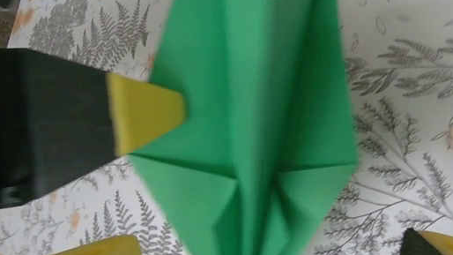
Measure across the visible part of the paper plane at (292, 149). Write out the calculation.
Actual size ≈ 8.4 cm
Opposite edges: (184, 122), (356, 165)
Size in pixels = √((356 - 184)² + (165 - 122)²) = 177 px
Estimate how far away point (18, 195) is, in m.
0.134
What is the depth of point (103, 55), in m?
0.390
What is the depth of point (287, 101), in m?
0.148
